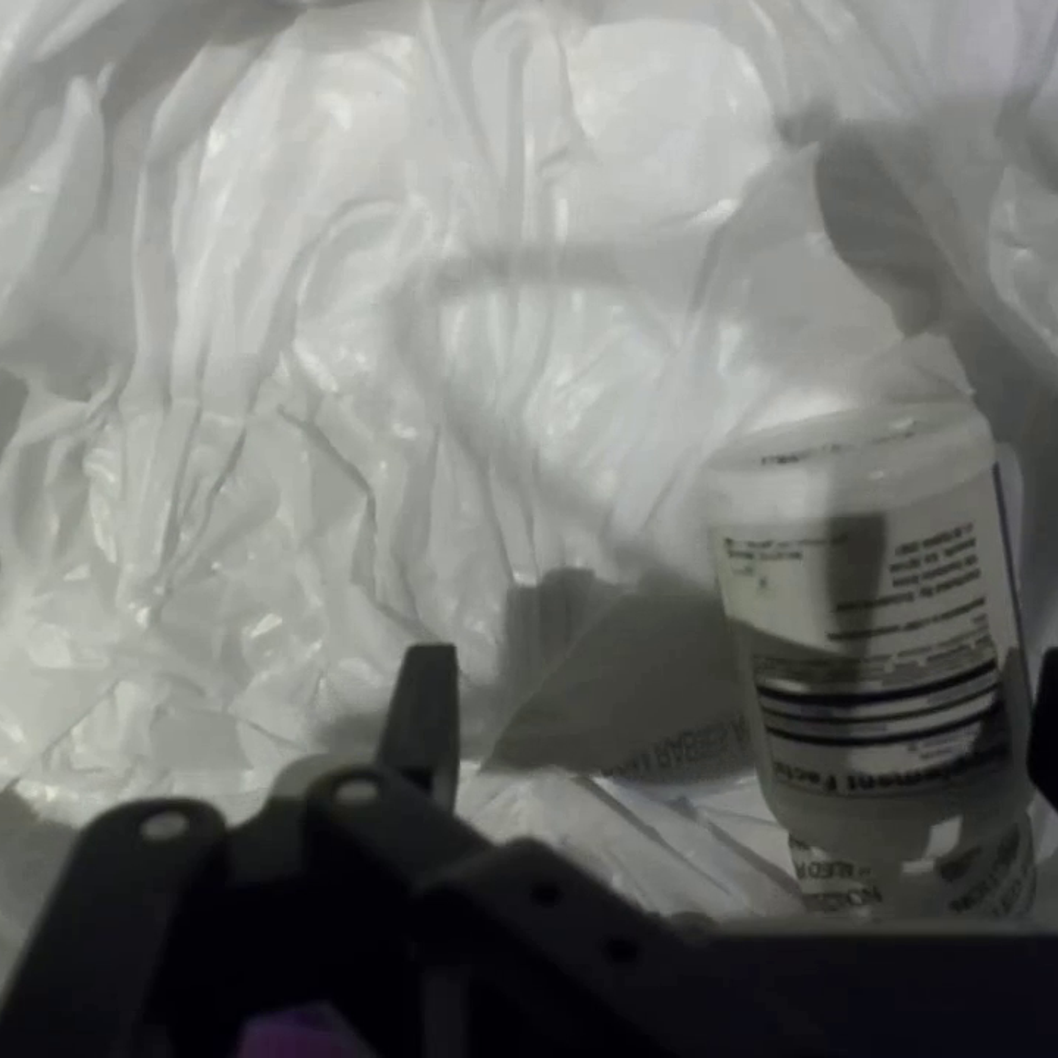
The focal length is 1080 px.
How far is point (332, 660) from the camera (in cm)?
20.6
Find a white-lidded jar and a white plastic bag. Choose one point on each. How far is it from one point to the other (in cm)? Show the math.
White-lidded jar: at (853, 497), depth ~ 15.3 cm
White plastic bag: at (199, 365), depth ~ 19.3 cm
Offset across the image ~ 10.9 cm
Depth offset = 19.3 - 15.3 = 4.0 cm
Distance = sqrt(offset across the image**2 + depth offset**2) = sqrt(10.9**2 + 4.0**2) = 11.6 cm
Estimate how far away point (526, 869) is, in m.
0.09
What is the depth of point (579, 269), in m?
0.19
